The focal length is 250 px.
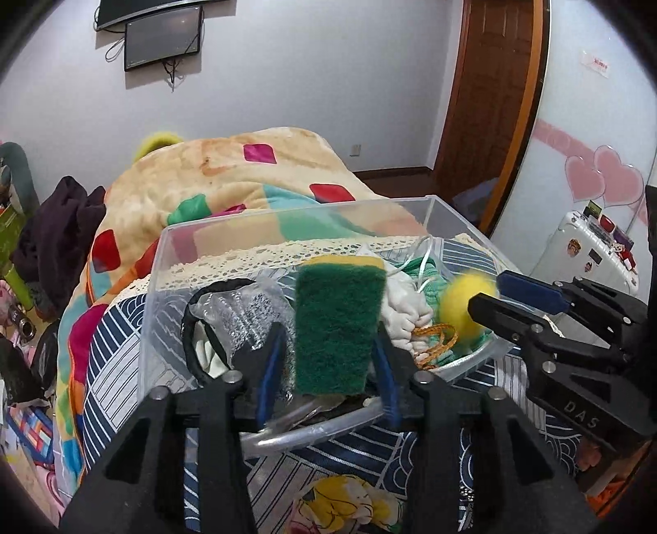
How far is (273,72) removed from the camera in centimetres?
106.5

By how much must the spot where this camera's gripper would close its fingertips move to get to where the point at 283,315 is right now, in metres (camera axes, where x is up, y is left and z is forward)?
(0.006, 0.026, 0.011)

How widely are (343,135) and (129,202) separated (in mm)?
1466

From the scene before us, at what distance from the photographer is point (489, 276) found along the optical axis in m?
0.19

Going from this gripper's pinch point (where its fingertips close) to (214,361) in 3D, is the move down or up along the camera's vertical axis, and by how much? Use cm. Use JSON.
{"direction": "down", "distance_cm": 2.5}

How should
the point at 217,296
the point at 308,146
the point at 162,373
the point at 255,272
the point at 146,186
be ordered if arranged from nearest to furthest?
the point at 162,373, the point at 217,296, the point at 255,272, the point at 146,186, the point at 308,146

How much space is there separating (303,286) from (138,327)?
18.1 centimetres

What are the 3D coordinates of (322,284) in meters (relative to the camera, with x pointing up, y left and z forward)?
(-0.007, 0.003, 0.098)

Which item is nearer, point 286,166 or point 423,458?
point 423,458

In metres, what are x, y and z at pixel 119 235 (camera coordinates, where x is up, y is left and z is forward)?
(0.061, 0.435, 0.388)

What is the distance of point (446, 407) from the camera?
0.06 meters

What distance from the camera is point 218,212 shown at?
1.379 feet

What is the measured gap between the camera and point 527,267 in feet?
3.31

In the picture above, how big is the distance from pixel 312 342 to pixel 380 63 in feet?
6.07

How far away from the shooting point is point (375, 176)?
1.94 meters

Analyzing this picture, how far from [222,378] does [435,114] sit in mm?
2381

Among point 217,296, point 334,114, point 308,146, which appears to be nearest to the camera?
point 217,296

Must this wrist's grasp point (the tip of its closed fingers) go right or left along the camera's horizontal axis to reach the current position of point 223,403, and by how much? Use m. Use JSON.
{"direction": "left", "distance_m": 0.031}

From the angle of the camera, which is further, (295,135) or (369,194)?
(295,135)

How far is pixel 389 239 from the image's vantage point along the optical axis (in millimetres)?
278

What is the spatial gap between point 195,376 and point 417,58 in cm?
214.4

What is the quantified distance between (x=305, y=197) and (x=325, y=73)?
1.28m

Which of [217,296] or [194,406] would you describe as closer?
[194,406]

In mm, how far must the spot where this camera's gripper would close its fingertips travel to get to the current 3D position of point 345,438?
78

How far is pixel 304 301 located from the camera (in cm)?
10.0

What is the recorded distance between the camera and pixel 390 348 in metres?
0.09

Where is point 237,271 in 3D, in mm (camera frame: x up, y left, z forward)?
(-5, 88, 233)
